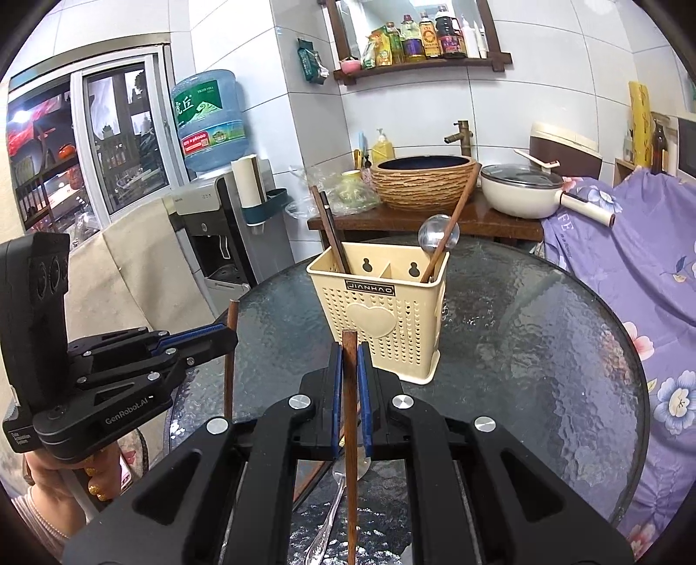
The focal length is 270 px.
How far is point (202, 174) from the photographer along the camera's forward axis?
85.8cm

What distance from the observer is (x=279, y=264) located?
110.6 centimetres

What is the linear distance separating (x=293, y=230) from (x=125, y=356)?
101.0 centimetres

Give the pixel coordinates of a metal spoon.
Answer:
(331, 517)

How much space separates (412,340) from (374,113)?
3.690 ft

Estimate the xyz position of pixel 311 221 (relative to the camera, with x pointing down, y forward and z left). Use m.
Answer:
(-0.212, 0.949, 0.132)

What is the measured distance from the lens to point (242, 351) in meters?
0.421

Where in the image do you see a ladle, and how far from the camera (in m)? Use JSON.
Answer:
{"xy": [438, 233], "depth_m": 0.277}

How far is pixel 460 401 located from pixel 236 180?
0.851 m

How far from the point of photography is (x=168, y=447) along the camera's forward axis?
0.257 m

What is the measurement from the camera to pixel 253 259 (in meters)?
0.957

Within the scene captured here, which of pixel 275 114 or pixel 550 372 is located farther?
pixel 275 114

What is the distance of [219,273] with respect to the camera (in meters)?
1.059

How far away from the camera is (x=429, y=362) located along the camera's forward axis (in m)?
0.293

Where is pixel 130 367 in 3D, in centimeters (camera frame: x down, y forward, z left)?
(4.7, 10.1, 11.5)

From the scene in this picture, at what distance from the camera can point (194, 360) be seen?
135 millimetres

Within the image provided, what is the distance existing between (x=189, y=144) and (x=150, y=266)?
493 mm

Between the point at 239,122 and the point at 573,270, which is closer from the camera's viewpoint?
the point at 573,270

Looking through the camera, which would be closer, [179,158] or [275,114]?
[275,114]
